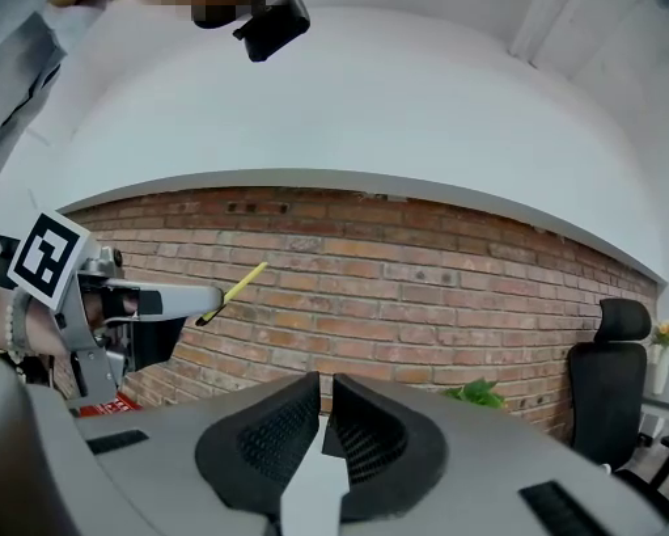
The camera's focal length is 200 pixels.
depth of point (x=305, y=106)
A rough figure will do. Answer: Estimated at 0.54 m.
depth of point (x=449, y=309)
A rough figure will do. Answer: Estimated at 0.56 m.
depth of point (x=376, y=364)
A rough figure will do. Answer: Estimated at 0.53 m.
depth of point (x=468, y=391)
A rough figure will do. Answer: Estimated at 0.37 m.
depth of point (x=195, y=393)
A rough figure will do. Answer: Estimated at 0.53 m.
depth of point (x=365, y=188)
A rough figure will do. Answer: Estimated at 0.57 m.
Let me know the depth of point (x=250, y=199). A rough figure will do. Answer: Close to 0.66 m.
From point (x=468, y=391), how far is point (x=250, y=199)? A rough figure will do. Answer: I get 0.86 m.
